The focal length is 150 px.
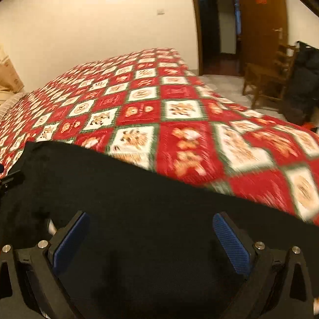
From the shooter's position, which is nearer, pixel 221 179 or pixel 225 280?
pixel 225 280

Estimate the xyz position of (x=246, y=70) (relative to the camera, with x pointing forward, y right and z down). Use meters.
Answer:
(1.250, 0.979, -0.998)

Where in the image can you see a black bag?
(308, 81)

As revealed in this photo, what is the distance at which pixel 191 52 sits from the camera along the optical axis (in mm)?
1694

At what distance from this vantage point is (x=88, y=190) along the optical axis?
22.0cm

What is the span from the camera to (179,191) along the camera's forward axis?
0.200 m

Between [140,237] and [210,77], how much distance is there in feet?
7.732

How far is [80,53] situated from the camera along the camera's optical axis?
1396mm

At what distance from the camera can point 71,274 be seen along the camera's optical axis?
130mm

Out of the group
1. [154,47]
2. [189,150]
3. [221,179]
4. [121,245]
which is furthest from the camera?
[154,47]

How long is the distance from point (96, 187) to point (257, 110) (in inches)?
64.01

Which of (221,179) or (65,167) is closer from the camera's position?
(221,179)

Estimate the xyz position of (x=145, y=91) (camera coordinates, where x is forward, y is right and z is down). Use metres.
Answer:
(0.424, -0.040, -0.206)

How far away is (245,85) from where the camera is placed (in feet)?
4.571

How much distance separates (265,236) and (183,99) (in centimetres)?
35.3

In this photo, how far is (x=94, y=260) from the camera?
14.5 cm

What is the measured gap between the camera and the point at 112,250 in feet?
0.503

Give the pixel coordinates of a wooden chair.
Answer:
[269,81]

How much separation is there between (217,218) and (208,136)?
0.640ft
